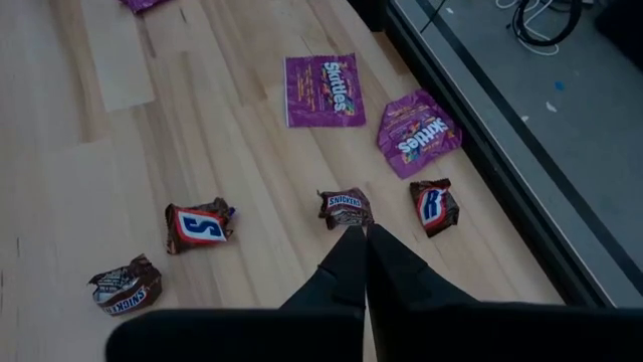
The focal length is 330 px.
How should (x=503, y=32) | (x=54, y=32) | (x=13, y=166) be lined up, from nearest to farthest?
(x=13, y=166), (x=54, y=32), (x=503, y=32)

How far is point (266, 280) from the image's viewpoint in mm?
241

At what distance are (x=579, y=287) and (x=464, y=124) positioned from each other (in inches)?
6.32

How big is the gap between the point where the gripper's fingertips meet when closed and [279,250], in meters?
0.152

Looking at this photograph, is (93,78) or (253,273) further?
(93,78)

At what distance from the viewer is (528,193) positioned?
0.281 metres

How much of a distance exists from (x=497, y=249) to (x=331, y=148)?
0.546 feet

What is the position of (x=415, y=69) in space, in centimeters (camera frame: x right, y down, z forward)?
(9.5, -11.8, 34.1)

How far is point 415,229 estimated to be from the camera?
272 millimetres

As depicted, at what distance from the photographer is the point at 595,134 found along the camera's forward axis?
1.515 meters

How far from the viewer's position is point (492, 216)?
287mm

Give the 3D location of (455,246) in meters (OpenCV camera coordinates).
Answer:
(0.109, 0.053, 0.271)

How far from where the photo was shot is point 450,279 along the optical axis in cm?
25.9

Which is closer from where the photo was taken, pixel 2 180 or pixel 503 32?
pixel 2 180

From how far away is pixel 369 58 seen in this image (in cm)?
34.8

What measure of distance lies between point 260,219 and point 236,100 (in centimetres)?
12.0

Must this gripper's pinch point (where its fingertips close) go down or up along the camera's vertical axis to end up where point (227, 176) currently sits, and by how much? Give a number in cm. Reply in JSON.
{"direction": "up", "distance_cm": 2.4}

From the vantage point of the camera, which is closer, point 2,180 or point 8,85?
point 2,180

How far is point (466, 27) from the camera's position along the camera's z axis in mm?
1733

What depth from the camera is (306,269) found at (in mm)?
247

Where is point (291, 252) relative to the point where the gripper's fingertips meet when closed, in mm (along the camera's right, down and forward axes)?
(-36, 35, 142)

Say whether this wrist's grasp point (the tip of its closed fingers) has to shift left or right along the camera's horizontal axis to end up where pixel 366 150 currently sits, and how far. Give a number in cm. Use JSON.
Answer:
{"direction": "right", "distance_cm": 2.7}

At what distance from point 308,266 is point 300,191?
62mm

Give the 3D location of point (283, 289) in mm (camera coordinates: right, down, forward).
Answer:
(-30, 78, 239)

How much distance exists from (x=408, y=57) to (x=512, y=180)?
163 millimetres

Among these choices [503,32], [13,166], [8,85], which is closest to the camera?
[13,166]

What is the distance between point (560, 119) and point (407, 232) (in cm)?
167.4
